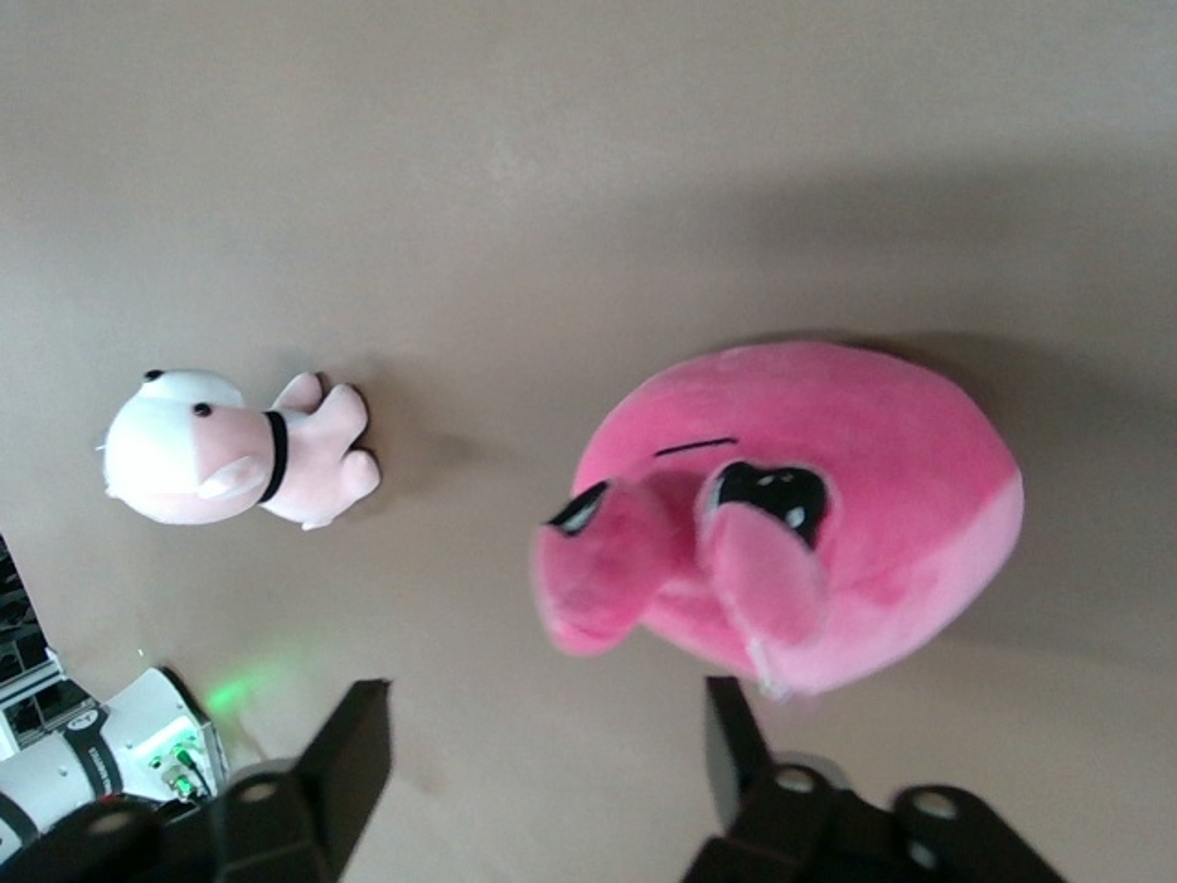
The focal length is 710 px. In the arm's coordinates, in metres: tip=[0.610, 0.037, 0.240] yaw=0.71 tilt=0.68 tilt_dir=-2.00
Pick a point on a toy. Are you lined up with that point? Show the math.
Toy: at (810, 517)
Going straight down, the gripper lands at: (702, 560)
Offset right in the picture ~ 0.025 m
Offset up in the picture ~ 0.013 m
Picture right, in the arm's axes = (cos(yaw), sin(yaw)) = (cos(0.71), sin(0.71)) = (0.758, 0.652)
Picture up, in the arm's axes = (-sin(yaw), cos(yaw)) = (-0.652, 0.758)
Move = offset right * picture right + offset up * picture up = 0.025 * (0.758, 0.652) + 0.013 * (-0.652, 0.758) = (0.010, 0.026) m
Target = tip + move = (0.610, 0.037) + (0.010, 0.026) = (0.620, 0.063) m
Distance to move = sqrt(0.010**2 + 0.026**2) = 0.028 m
Lined up (within 0.02 m)? 0.028 >= 0.02, so no
